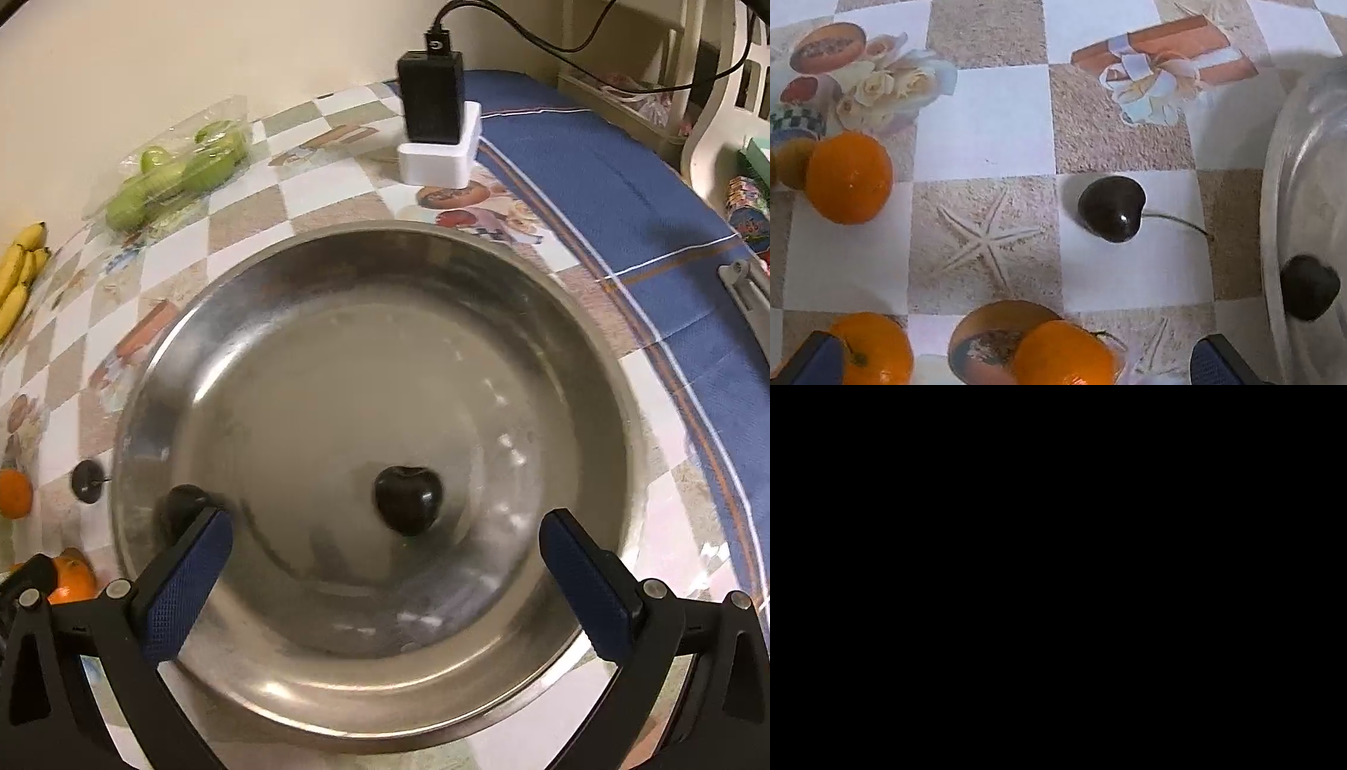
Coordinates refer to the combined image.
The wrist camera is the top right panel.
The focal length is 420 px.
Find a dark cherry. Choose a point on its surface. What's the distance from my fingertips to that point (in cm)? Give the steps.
Where the fingertips would meet: pixel (1012, 321), depth ≈ 13.1 cm
Dark cherry: pixel (1110, 207), depth ≈ 16.2 cm
Ahead = object depth - fingertip depth = 16.2 - 13.1 = 3.1 cm
Right of the fingertips ≈ 3.9 cm
Down from the fingertips ≈ -3.6 cm
Distance = √(ahead² + right² + down²) = √(3.1² + 3.9² + (-3.6)²) = 6.1 cm
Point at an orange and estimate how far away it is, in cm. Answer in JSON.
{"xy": [1063, 368], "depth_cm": 13.1}
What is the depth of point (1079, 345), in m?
0.136
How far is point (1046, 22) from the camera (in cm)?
21.5
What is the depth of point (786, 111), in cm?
21.2
